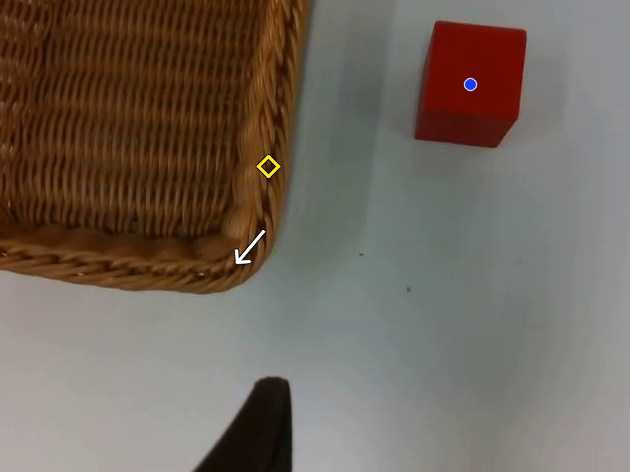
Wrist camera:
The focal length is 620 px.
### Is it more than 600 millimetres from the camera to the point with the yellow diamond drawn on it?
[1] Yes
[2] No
2

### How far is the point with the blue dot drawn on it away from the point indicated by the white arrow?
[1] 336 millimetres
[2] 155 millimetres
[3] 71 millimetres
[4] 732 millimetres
2

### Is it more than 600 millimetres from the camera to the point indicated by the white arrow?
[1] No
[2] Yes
1

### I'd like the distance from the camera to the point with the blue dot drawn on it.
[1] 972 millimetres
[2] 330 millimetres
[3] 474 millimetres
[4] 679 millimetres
2

